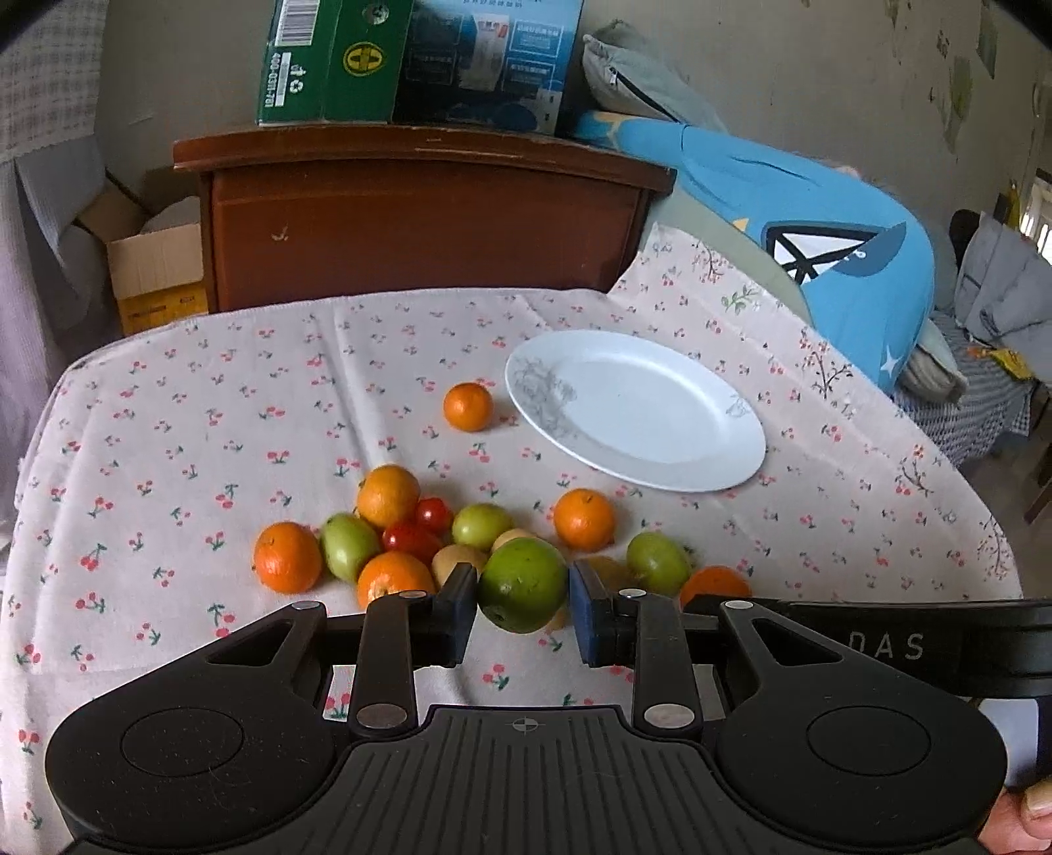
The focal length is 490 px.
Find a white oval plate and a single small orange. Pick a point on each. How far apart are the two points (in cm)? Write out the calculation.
White oval plate: at (656, 421), depth: about 35.0 cm
Single small orange: at (467, 407), depth: about 29.4 cm
Gap across the image: about 13.1 cm
Depth gap = 35.0 - 29.4 = 5.6 cm
Total distance = sqrt(gap across the image^2 + depth gap^2) = sqrt(13.1^2 + 5.6^2) = 14.2 cm
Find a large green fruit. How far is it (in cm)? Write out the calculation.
Location: (521, 583)
Opposite edges: (523, 537), (523, 633)
Apparent size = 633 - 537 = 96 px
Actual size: about 3.0 cm
Depth = focal length * actual size / apparent size = 490 * 3.0 / 96 = 15.3 cm
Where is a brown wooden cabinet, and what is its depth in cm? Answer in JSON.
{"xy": [421, 211], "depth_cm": 39.3}
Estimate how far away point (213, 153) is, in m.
0.267
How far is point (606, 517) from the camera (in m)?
0.241
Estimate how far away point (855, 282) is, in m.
0.308
